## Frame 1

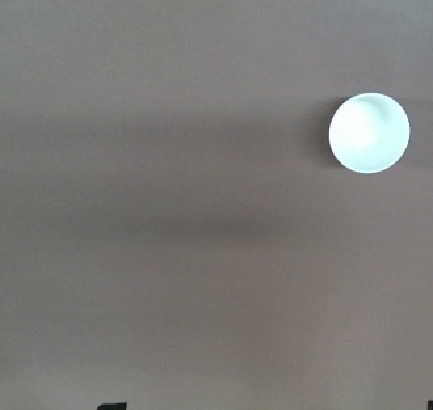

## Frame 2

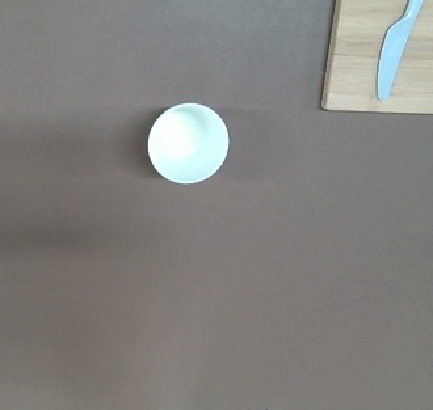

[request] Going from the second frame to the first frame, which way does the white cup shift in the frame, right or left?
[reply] Right.
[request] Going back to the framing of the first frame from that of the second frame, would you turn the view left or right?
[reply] Left.
